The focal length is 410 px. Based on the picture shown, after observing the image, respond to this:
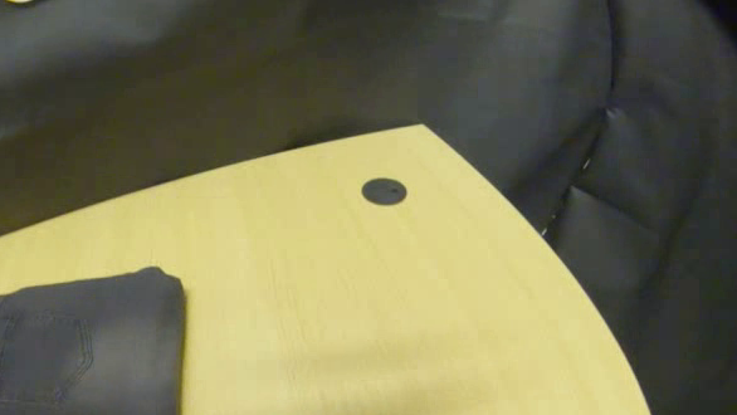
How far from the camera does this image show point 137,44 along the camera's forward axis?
1.285ft

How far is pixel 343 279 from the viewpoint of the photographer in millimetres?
419

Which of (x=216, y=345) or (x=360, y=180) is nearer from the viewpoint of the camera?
(x=216, y=345)

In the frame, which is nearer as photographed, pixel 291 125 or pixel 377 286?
pixel 377 286

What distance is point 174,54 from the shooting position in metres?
0.423

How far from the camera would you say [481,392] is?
0.318 metres

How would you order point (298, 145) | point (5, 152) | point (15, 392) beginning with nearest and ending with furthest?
point (15, 392) → point (5, 152) → point (298, 145)

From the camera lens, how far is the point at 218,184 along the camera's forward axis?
557 mm

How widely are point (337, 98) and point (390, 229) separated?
0.229 metres

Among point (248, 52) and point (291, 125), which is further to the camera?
point (291, 125)

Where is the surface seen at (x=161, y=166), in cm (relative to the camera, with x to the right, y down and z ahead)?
(-28.5, -7.4, 52.3)

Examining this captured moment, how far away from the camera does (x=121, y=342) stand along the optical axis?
29.3 cm

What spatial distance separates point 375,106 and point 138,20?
0.350 meters

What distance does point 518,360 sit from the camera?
0.346m

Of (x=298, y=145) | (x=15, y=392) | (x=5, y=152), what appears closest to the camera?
(x=15, y=392)

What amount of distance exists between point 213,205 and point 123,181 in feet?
0.477

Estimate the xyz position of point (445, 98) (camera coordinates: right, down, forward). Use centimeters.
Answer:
(13.7, -19.6, 63.4)

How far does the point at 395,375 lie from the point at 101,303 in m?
0.293

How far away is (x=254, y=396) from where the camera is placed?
0.302 metres

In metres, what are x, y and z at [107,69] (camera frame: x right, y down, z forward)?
(-0.283, -0.204, 0.391)

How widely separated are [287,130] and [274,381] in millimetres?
396

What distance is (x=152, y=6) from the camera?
0.372 m

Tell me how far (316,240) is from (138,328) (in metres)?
0.228
